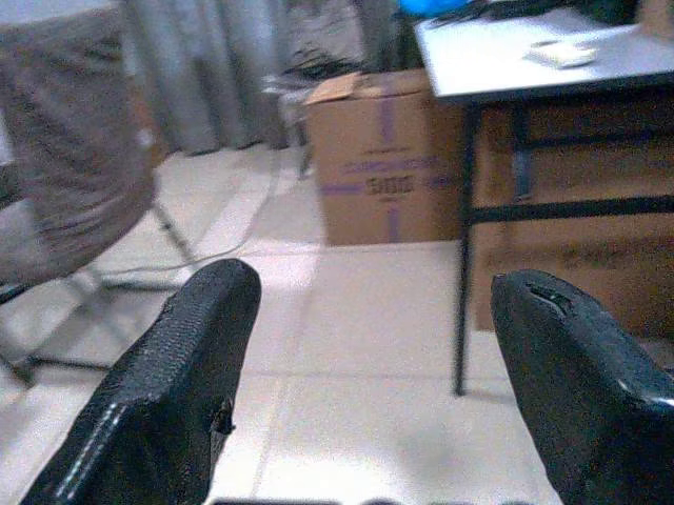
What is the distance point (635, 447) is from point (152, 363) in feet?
0.22

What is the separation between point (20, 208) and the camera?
1125 millimetres

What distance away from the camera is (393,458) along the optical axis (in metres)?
0.86

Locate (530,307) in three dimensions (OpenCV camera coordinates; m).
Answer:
(0.037, 0.010, 0.083)

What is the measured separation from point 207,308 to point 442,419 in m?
0.94

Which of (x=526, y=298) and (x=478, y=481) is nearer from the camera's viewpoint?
(x=526, y=298)

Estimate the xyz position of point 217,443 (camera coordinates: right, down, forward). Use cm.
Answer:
(-2.1, 3.2, 7.3)

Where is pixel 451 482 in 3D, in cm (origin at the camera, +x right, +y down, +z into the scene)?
(20.8, 43.0, 80.7)

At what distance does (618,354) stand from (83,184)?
3.419 ft

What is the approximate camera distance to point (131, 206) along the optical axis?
107.4 centimetres

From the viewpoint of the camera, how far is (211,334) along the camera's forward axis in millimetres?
68

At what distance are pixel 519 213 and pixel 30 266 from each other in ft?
3.25

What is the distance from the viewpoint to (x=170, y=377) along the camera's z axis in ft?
0.20

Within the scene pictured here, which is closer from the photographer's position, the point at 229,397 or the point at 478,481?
the point at 229,397

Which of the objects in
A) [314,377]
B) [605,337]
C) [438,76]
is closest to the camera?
[605,337]

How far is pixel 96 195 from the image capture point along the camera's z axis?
0.95 m

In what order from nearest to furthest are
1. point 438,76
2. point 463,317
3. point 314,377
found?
point 438,76, point 463,317, point 314,377

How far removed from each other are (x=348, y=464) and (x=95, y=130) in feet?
2.80

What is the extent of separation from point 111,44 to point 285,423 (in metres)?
0.90

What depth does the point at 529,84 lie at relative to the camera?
551mm

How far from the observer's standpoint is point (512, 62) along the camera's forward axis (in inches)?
25.79

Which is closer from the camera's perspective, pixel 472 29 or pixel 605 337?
pixel 605 337

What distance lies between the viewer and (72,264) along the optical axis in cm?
95.8
